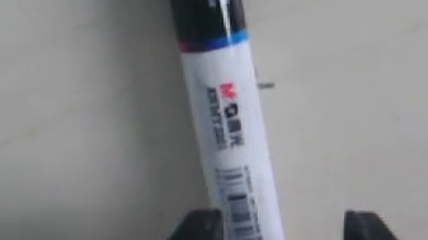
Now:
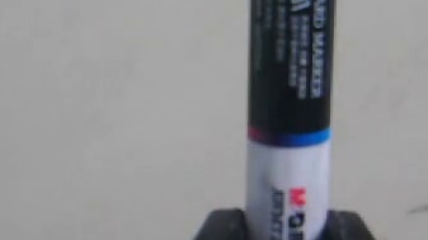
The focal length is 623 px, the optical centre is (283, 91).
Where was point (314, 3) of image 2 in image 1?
moved
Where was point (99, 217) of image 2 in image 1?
out of view
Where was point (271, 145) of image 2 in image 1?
moved
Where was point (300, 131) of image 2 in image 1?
moved
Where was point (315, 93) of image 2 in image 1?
moved
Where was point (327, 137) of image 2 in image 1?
moved
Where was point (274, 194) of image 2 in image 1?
moved
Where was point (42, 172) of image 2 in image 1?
out of view
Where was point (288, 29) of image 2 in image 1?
moved
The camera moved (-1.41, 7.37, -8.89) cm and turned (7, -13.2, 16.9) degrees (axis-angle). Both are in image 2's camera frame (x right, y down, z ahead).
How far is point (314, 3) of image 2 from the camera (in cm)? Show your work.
Match in image 1: it moved, so can't triangulate
Depth ≈ 9.2 cm
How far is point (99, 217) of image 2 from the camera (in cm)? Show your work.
Match in image 1: out of view, so can't triangulate
Depth ≈ 25.5 cm
